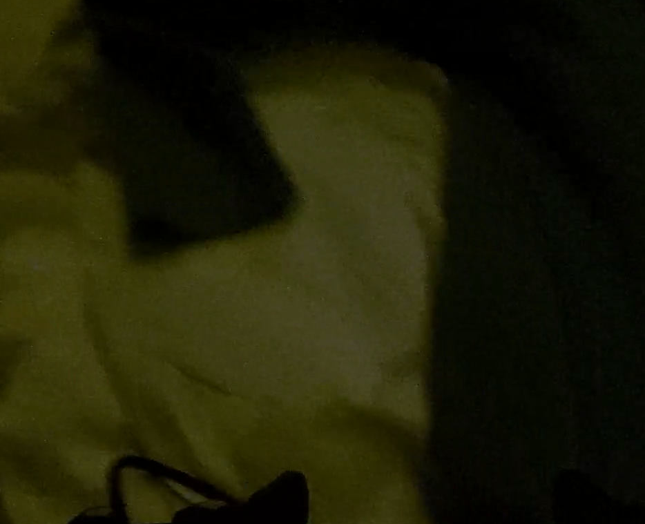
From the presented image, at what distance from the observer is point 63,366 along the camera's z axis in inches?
6.83

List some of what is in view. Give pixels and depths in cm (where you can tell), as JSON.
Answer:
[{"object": "dark garment", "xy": [621, 300]}, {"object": "pale sheet", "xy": [275, 315], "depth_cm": 17.8}]

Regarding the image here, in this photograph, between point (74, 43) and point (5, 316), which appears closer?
point (5, 316)

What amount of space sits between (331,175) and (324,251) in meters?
0.035

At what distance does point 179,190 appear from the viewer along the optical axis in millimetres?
200

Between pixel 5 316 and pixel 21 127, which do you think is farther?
pixel 21 127

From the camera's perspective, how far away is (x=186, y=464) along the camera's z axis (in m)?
0.161

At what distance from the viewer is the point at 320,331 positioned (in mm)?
177

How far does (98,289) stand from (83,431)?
0.052m

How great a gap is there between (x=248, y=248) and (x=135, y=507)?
0.327 ft

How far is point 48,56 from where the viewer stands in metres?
0.230

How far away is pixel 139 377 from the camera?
0.171 metres

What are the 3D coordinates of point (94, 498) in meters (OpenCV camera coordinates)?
(-0.085, 0.077, 0.157)

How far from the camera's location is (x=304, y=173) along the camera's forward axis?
20.7 centimetres

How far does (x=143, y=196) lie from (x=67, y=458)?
0.333ft

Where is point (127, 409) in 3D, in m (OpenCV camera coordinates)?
(-0.070, 0.048, 0.168)

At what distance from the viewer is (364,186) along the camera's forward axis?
20.7 cm

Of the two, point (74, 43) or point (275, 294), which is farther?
point (74, 43)
